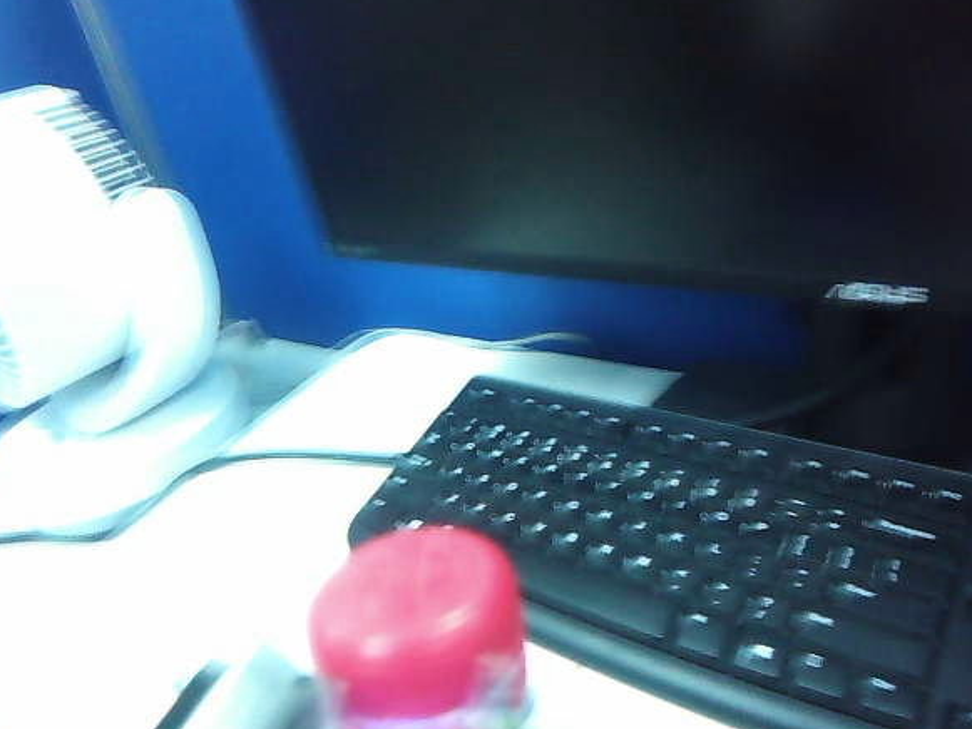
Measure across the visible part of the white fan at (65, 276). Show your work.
Real size ≈ 31.0 cm
Edge pixels: (21, 89), (121, 509)
Apparent size = √((121 − 21)² + (509 − 89)²) = 432 px
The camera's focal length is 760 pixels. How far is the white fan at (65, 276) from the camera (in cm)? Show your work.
Depth = focal length × real size / apparent size = 760 × 31.0 / 432 = 54.5 cm
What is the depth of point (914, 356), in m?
0.352
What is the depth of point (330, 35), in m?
0.374
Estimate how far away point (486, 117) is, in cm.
35.5
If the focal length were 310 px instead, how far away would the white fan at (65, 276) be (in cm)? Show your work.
Depth = focal length × real size / apparent size = 310 × 31.0 / 432 = 22.2 cm
